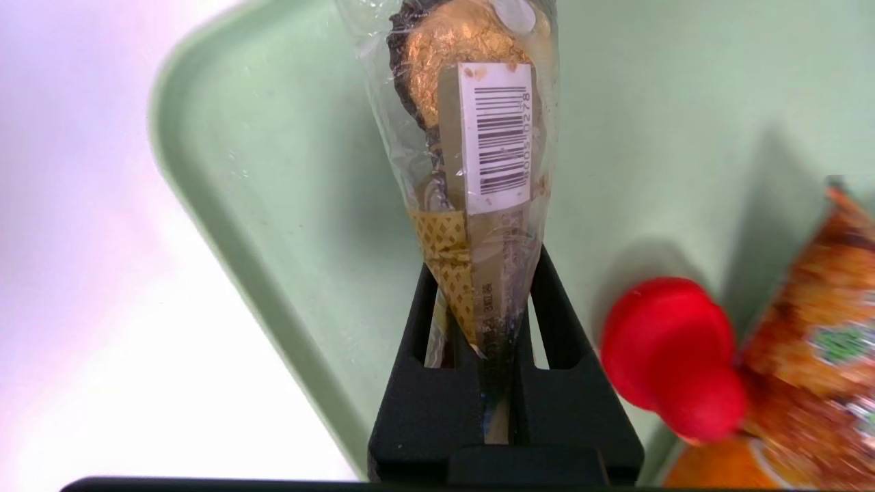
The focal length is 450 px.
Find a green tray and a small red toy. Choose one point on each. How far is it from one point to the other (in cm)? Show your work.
Green tray: pixel (273, 226), depth ≈ 15.6 cm
Small red toy: pixel (673, 354), depth ≈ 14.1 cm
Difference in the image plane ≈ 14.0 cm
Depth difference = 15.6 − 14.1 = 1.5 cm
Straight-line distance = √(difference in the image plane² + depth difference²) = √(14.0² + 1.5²) = 14.1 cm
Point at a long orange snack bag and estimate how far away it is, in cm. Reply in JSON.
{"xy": [814, 301], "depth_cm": 12.5}
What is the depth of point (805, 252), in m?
0.13
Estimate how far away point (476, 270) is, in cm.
7.5
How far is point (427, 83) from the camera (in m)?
0.06
